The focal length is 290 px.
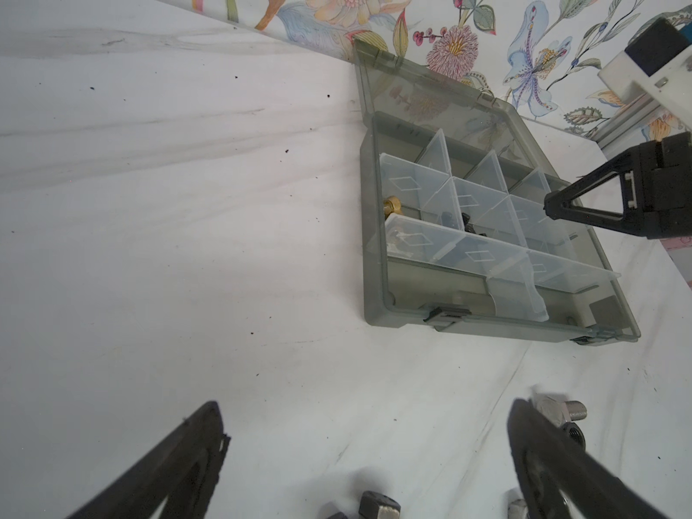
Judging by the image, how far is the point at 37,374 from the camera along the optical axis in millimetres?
163

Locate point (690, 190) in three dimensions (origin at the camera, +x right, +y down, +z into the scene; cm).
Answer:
(22.4, -4.2, 17.1)

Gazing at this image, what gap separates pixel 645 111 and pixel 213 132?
0.799m

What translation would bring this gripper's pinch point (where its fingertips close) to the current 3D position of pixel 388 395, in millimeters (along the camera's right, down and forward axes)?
(25, 47, 121)

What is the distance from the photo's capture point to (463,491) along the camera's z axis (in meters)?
0.207

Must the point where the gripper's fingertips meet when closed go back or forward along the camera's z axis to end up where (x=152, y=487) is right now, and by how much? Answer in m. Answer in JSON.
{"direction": "back", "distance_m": 0.026}

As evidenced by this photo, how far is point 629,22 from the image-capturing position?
43.4cm

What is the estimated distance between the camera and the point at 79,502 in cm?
15.0

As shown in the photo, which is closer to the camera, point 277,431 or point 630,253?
point 277,431

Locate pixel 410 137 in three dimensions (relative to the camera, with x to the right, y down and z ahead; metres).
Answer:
(0.068, -0.120, 0.298)

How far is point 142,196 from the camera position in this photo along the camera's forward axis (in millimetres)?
220

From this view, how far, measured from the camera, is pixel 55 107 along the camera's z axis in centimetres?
22.7

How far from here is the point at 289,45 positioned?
0.360 meters

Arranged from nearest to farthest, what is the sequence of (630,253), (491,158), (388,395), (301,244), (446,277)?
(388,395), (301,244), (446,277), (491,158), (630,253)

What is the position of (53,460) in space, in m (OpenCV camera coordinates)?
(-0.140, 0.091, 0.153)

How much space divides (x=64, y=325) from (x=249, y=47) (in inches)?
12.01

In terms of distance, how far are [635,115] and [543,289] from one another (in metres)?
0.543

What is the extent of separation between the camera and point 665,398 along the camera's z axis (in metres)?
0.319

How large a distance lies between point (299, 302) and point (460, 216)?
14.6 cm

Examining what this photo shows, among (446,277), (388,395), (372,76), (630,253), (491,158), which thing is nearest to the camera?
(388,395)

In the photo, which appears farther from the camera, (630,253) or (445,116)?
(630,253)

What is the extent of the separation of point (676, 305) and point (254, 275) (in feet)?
2.035

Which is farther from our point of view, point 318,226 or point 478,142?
point 478,142

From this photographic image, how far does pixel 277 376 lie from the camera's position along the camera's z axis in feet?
0.652

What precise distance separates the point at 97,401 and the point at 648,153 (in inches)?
14.67

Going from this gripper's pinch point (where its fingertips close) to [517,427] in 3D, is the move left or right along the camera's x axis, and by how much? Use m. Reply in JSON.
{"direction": "right", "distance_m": 0.046}

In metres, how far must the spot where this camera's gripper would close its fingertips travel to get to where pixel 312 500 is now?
0.121
